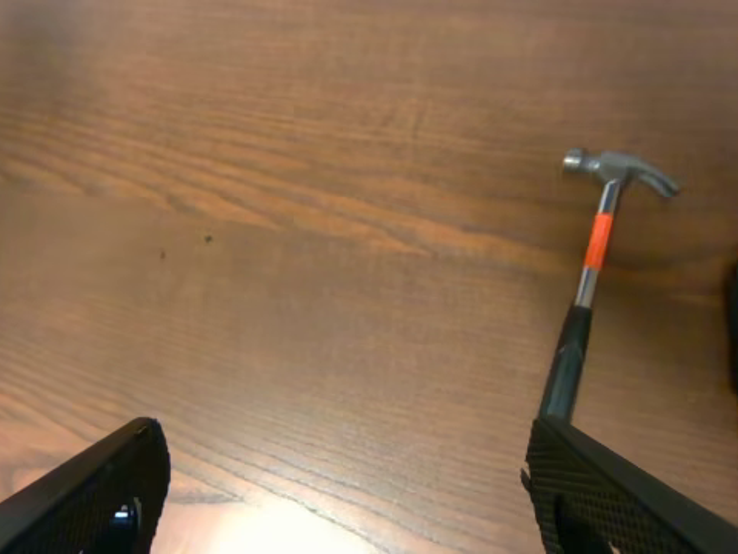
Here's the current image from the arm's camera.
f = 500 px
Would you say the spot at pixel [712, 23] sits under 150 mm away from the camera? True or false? false
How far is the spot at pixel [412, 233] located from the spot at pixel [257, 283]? I get 113 mm.
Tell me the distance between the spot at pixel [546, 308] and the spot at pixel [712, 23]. ~220 mm
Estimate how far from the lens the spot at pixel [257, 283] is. The camera is 345 mm from the spot at pixel [257, 283].
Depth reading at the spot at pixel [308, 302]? Close to 335 mm.
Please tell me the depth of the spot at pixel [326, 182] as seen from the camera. About 357 mm.
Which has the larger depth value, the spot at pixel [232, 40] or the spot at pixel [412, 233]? The spot at pixel [232, 40], by depth.
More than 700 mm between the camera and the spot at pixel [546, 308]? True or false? false
